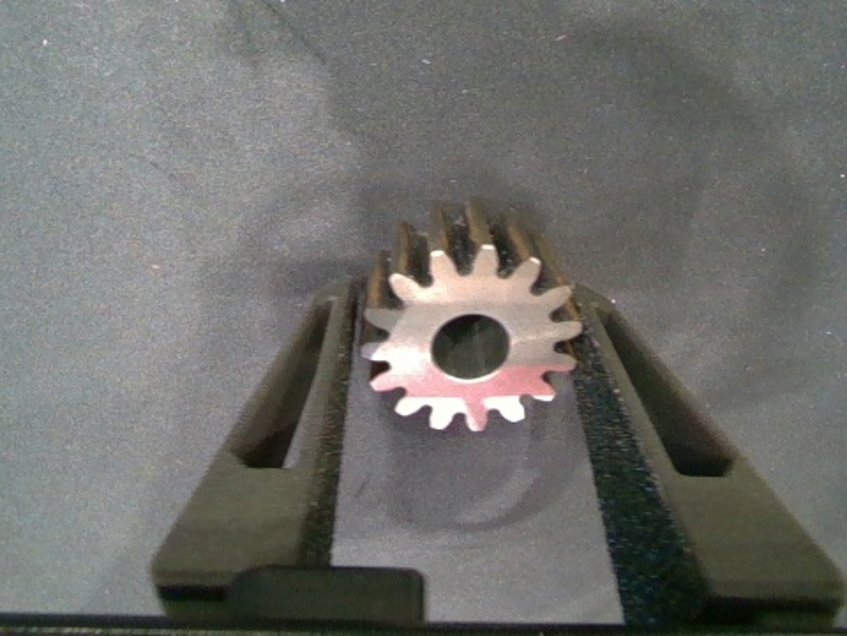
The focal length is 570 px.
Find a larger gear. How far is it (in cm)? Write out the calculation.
Location: (463, 302)
Edge pixels: (366, 308), (580, 327)
Apparent size = sqrt((580 - 366)^2 + (327 - 308)^2) = 215 px
True size: about 4.1 cm
Depth = focal length * true size / apparent size = 570 * 4.1 / 215 = 10.9 cm
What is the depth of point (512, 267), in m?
0.106
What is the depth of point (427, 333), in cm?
10.8
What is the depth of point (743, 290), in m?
0.136
